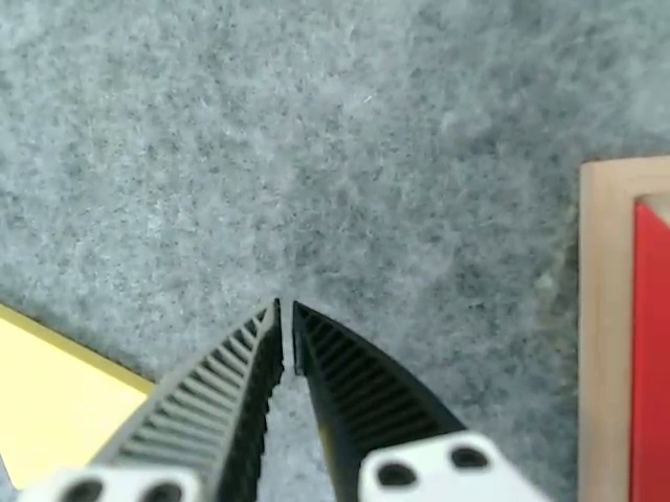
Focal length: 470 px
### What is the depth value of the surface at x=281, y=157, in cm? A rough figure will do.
Roughly 15cm from the viewpoint.

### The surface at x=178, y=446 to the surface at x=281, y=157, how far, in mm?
I'd say 90mm.

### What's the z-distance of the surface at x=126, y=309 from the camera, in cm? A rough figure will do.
Its depth is about 16cm.

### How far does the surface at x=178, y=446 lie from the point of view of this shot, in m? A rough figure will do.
Around 0.08m.

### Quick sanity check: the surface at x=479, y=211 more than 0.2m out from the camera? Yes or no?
no

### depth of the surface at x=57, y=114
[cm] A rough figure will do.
The camera is 15cm from the surface at x=57, y=114.

